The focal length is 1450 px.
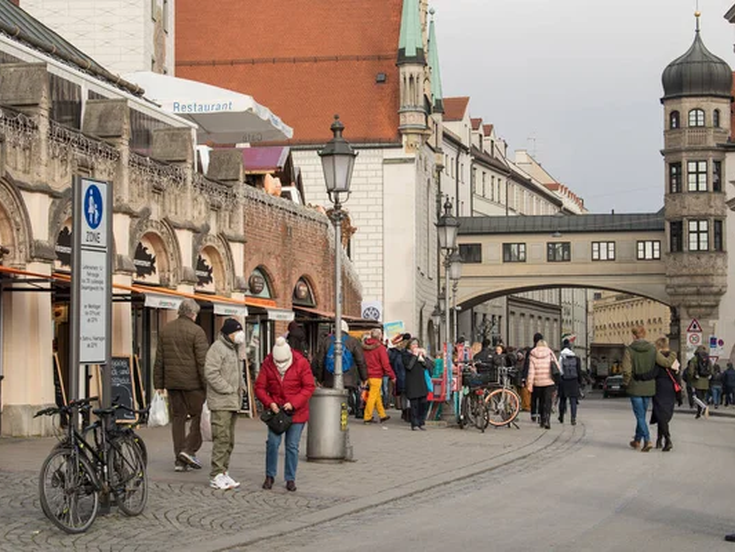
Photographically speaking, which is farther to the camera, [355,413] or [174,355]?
[355,413]

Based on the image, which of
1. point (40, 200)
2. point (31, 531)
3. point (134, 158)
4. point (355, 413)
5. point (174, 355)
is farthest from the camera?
point (355, 413)

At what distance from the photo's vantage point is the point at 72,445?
463 inches

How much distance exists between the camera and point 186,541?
11.6 metres

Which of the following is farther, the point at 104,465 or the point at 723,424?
the point at 723,424

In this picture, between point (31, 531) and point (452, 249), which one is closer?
point (31, 531)

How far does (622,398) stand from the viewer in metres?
73.6

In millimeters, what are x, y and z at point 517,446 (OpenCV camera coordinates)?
(2396, 2715, 23142)

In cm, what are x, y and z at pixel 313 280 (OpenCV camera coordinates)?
(-149, 13, 4022)

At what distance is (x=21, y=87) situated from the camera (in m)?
22.8

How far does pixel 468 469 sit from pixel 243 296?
15.1 metres

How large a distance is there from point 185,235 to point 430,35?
50201 millimetres

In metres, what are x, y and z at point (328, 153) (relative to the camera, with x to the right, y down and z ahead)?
(-0.54, -1.70, 20.19)

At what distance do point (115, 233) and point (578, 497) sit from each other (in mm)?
12590

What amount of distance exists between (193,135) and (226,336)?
52.1 ft

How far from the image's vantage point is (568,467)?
19.6 meters

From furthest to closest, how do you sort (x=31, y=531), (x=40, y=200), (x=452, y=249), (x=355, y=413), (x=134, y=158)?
(x=452, y=249)
(x=355, y=413)
(x=134, y=158)
(x=40, y=200)
(x=31, y=531)

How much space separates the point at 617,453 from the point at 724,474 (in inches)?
143

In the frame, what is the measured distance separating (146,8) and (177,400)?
97.7ft

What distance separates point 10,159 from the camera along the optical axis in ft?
71.8

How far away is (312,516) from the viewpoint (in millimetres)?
13328

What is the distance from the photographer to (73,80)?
26841 millimetres

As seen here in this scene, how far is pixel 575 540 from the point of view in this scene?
1202 cm
